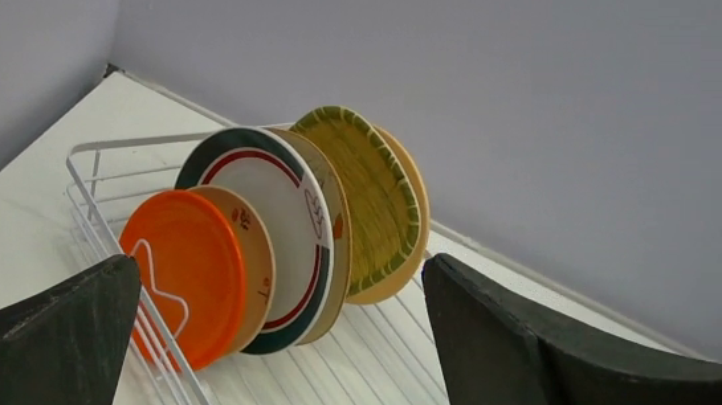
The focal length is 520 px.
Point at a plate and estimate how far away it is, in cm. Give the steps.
Pixel: (247, 160)
Edge pixels: (225, 130), (306, 333)
Size in pixels = sqrt((306 - 225)^2 + (333 - 130)^2) = 219 px
Physical size: about 18.2 cm
Distance from the camera = focal length * physical size / size in pixels = 520 * 18.2 / 219 = 43.2 cm
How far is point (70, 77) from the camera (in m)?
0.65
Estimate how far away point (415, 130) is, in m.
0.74
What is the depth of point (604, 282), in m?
0.85
